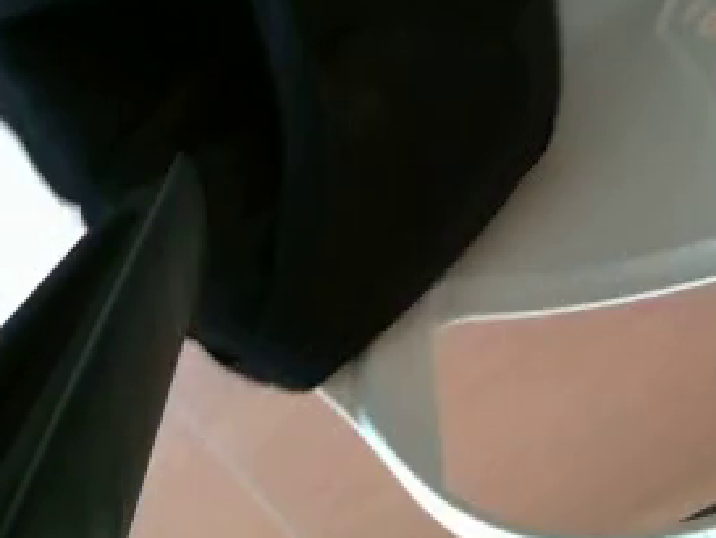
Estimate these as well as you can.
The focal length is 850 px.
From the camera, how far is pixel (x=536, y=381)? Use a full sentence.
Seen from the camera, pixel (x=536, y=381) lies at a depth of 25.5 inches.

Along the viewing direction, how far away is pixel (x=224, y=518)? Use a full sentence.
In camera coordinates, pixel (x=224, y=518) has a depth of 28.5 inches.

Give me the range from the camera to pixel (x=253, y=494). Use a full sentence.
The range from the camera to pixel (x=253, y=494) is 28.1 inches.

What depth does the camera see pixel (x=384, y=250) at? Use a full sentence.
Pixel (x=384, y=250) lies at roughly 10.5 inches from the camera.

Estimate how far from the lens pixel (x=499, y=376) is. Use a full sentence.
From the look of it, pixel (x=499, y=376) is 25.5 inches from the camera.

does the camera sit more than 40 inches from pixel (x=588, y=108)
No.

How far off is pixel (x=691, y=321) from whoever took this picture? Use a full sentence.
The camera sees pixel (x=691, y=321) at a depth of 24.0 inches.

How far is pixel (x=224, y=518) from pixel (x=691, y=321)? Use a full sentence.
Measured in 3D, the distance from pixel (x=224, y=518) to pixel (x=691, y=321) is 16.1 inches.

